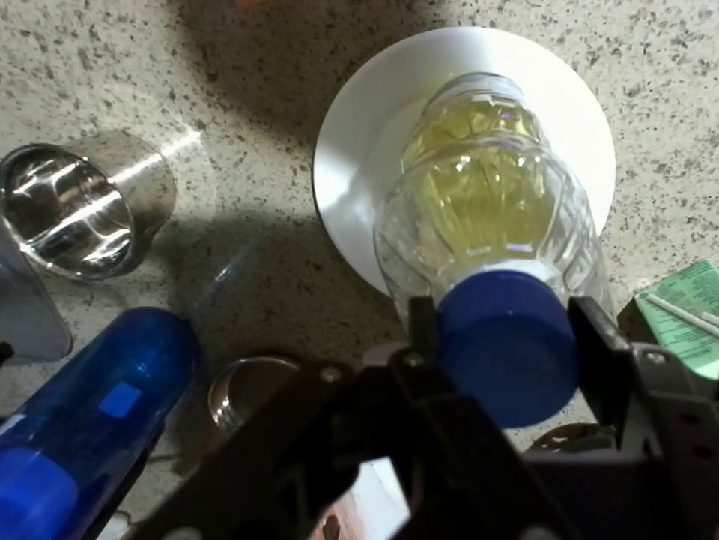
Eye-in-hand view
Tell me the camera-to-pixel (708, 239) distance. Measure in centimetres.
40.6
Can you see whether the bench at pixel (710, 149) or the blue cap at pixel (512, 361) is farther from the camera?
bench
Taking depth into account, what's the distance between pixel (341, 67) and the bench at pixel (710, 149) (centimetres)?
27.2
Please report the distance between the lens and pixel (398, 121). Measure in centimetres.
40.4
